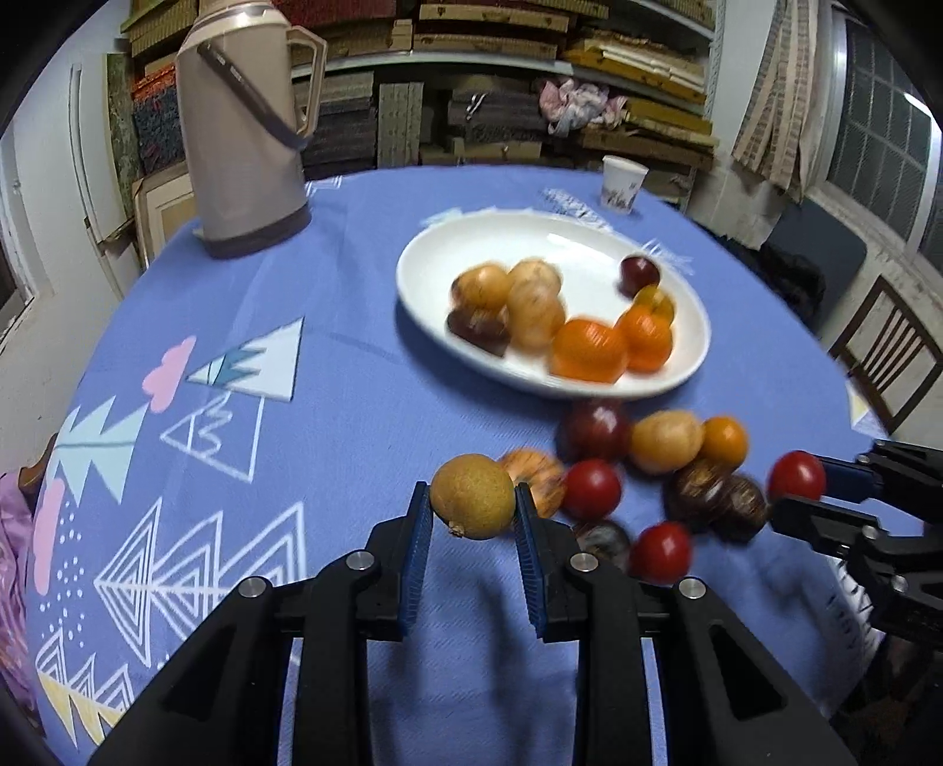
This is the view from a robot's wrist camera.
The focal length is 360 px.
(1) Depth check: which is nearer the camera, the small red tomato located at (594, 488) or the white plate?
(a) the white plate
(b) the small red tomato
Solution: (b) the small red tomato
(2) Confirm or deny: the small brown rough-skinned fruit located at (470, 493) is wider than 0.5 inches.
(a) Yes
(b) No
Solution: (a) Yes
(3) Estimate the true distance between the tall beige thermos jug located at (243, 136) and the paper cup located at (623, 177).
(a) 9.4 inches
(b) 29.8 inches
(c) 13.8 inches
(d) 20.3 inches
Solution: (d) 20.3 inches
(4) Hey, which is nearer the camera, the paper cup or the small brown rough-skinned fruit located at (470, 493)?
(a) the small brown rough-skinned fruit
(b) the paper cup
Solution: (a) the small brown rough-skinned fruit
